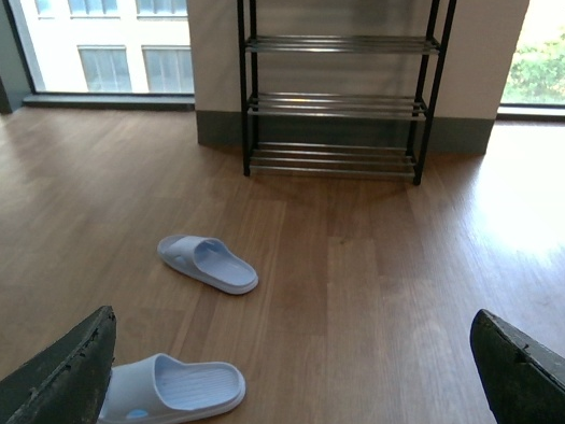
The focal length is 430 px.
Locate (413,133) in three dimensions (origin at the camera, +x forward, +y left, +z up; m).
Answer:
(1.421, -0.423, 0.252)

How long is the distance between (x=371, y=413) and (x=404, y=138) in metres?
1.012

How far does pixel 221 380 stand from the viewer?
65.8 cm

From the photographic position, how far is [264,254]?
98.6 centimetres

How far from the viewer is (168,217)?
1108mm

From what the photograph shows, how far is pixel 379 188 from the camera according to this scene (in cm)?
127.2

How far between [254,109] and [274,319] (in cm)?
75.7

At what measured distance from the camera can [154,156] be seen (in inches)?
56.27

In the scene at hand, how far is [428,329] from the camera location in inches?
31.42

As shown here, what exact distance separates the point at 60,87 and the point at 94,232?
3.946ft

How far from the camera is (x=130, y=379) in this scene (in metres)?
0.612

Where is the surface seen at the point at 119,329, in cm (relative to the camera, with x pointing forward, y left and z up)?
(77.7, 30.4, -22.1)

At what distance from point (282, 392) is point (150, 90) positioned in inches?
62.94

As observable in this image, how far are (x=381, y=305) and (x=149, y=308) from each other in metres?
0.459

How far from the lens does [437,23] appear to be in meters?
1.238

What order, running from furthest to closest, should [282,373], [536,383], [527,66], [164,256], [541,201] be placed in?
1. [527,66]
2. [541,201]
3. [164,256]
4. [282,373]
5. [536,383]

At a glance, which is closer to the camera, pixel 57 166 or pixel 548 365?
pixel 548 365

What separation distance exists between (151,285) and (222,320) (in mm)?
183

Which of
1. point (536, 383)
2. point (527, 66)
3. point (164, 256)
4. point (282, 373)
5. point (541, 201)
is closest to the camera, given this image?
point (536, 383)

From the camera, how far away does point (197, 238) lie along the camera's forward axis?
89.9 cm

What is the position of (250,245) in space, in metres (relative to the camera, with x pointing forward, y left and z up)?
(1.010, 0.077, -0.080)

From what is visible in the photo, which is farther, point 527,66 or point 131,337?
point 527,66

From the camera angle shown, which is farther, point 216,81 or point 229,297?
point 216,81
